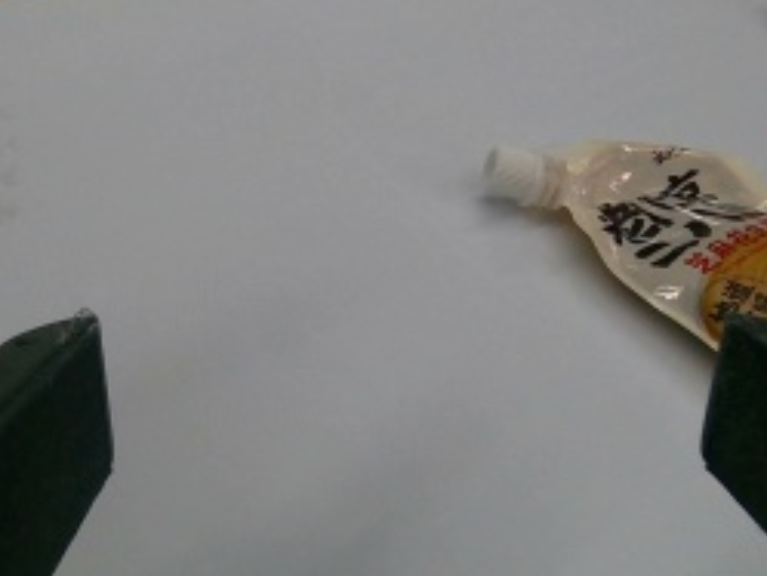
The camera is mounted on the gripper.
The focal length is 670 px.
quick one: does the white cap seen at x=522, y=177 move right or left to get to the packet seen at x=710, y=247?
right
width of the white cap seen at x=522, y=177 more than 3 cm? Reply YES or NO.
NO
